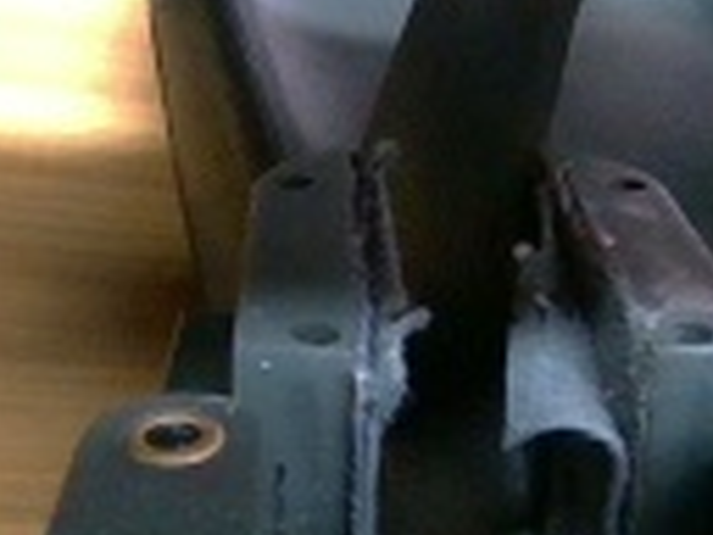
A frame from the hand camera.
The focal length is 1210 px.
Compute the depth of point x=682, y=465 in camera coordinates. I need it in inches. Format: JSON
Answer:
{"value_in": 3.1}
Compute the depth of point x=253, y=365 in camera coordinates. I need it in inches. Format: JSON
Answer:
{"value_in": 3.1}
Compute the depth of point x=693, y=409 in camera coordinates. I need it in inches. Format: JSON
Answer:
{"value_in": 3.0}
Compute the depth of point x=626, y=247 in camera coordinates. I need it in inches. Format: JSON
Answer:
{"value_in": 3.5}
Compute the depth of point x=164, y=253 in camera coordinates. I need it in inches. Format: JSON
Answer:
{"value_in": 6.8}
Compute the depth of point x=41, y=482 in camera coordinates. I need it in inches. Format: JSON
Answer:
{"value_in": 5.4}
